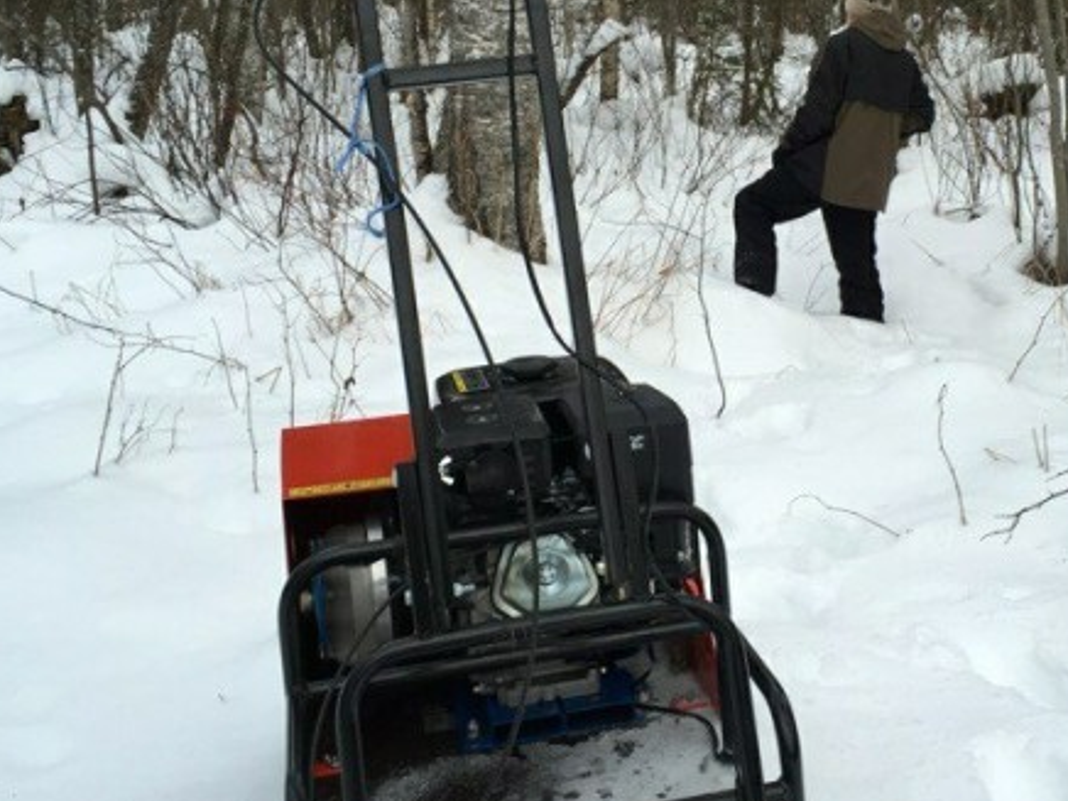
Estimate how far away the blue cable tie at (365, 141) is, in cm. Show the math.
Edges: (364, 71), (378, 239)
Physical span ≈ 24.3 cm
Span in the image = √((378 − 364)² + (239 − 71)²) = 169 px
Focal length ≈ 1370 px
Depth = focal length × physical span / span in the image = 1370 × 24.3 / 169 = 197.0 cm
